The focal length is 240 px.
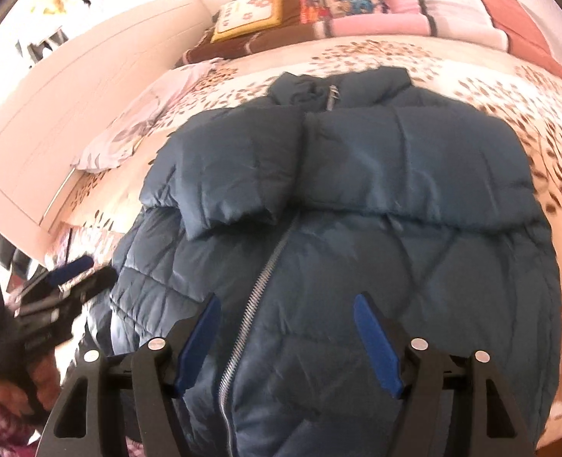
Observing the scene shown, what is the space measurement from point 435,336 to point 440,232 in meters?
0.085

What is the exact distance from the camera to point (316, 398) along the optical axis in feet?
0.398

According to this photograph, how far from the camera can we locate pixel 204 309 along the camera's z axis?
9.5 centimetres

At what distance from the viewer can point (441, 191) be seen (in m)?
0.165

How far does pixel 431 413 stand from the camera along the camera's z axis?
0.122 ft

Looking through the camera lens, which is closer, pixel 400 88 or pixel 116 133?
pixel 400 88

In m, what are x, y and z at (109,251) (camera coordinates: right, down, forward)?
(-0.341, 0.041, 0.379)

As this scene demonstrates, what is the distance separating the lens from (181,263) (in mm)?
212

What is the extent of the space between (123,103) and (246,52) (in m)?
0.599

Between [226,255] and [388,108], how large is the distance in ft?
0.854

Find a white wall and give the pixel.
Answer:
(58, 101)

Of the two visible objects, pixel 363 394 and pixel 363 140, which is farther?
pixel 363 140

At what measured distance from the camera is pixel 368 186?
19.6cm

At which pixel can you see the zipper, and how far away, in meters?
(257,294), 0.178 meters

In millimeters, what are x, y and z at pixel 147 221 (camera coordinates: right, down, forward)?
(-177, -11, 279)

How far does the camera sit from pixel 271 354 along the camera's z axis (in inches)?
5.76

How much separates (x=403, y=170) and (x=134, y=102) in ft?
3.273

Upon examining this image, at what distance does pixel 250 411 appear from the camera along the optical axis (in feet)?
0.445

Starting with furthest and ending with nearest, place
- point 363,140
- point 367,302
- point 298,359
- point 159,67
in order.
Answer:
point 159,67 → point 363,140 → point 298,359 → point 367,302
